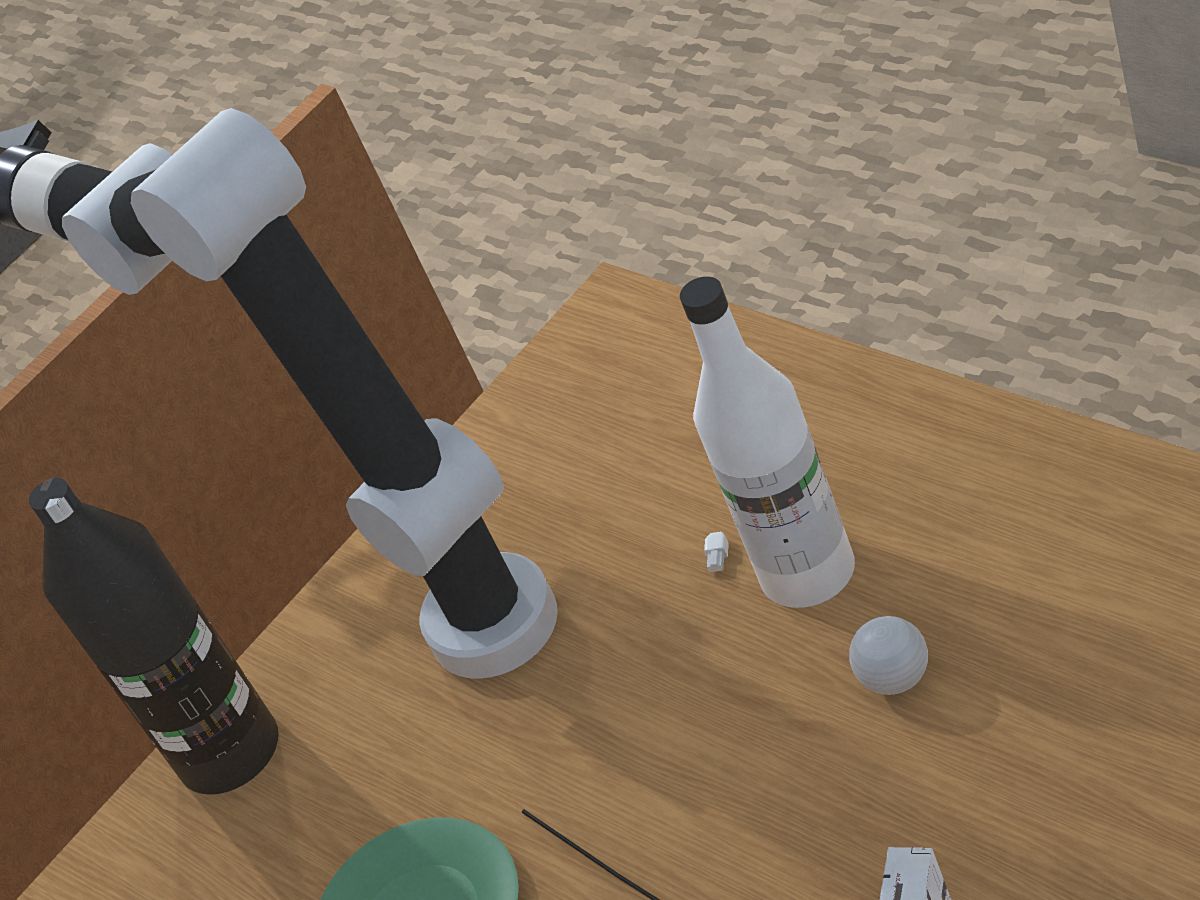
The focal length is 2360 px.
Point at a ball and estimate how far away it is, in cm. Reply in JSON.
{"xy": [888, 655], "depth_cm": 168.0}
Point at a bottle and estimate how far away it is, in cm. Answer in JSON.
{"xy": [765, 460], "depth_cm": 168.8}
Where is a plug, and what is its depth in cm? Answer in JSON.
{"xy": [716, 551], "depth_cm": 185.2}
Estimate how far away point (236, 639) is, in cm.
238.4
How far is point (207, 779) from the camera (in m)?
1.84
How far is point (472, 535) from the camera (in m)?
1.78
